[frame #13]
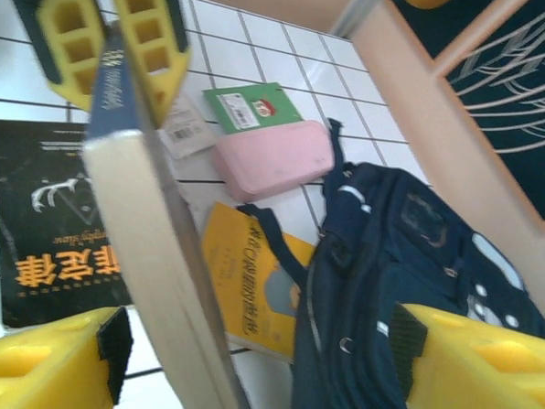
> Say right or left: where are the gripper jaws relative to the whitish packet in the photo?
right
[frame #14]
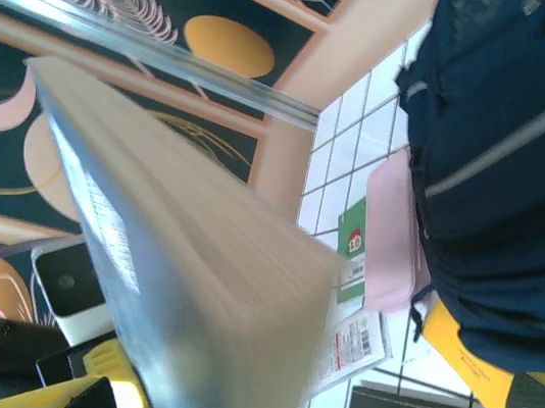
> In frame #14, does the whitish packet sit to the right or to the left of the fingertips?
right
